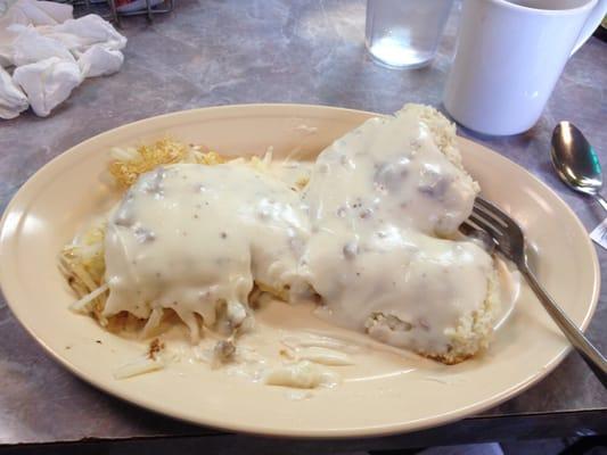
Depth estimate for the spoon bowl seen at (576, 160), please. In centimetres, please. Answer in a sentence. Measured from the camera, the spoon bowl seen at (576, 160) is 54.8 centimetres away.
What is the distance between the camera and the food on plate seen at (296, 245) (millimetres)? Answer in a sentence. The depth of the food on plate seen at (296, 245) is 440 millimetres.
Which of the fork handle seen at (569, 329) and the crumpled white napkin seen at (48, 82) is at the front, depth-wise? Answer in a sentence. Measured from the camera, the closer of the fork handle seen at (569, 329) and the crumpled white napkin seen at (48, 82) is the fork handle.
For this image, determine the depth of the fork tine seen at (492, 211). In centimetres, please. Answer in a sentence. The fork tine seen at (492, 211) appears at a camera distance of 47.4 centimetres.
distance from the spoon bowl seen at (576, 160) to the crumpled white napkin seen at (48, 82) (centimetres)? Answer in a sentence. The distance from the spoon bowl seen at (576, 160) to the crumpled white napkin seen at (48, 82) is 31.1 centimetres.
